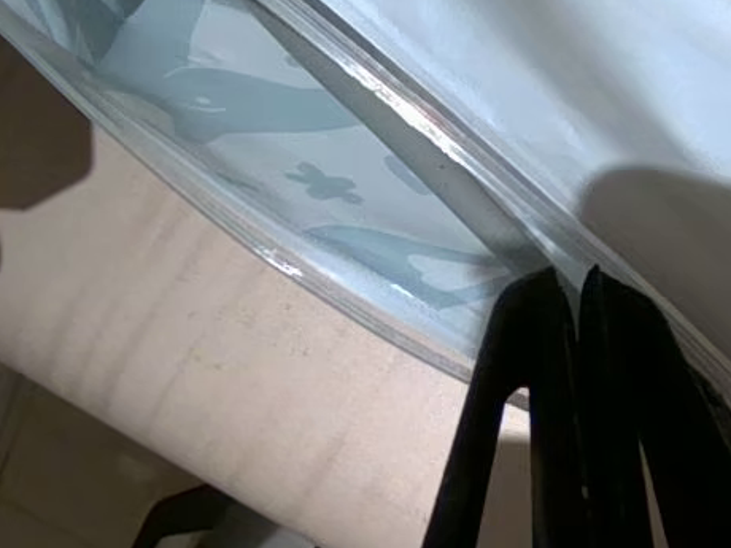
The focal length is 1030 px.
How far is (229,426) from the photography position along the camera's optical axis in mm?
318

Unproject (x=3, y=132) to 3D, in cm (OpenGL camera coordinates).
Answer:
(-11.3, 4.4, -34.2)

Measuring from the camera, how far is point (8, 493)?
1279 mm

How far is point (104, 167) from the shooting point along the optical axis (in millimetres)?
332

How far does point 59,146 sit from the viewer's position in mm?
337

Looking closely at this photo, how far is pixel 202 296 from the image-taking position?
12.64 inches

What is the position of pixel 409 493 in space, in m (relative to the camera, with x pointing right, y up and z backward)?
(0.013, -0.064, -0.299)

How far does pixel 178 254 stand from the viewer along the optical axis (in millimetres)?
324

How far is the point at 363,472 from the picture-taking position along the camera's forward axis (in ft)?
0.993

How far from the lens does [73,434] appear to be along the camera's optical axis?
125.3 cm

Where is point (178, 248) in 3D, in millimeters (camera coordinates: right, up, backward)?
(-56, 7, -324)

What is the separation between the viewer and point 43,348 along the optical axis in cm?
33.8
